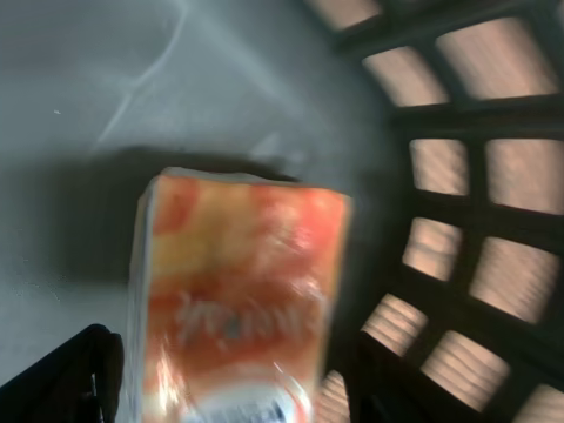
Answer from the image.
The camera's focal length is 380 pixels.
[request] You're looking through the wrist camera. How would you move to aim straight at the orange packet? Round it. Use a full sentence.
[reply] Lining up the fingers on the orange packet means moving them 0 centimetres right and 3 centimetres up.
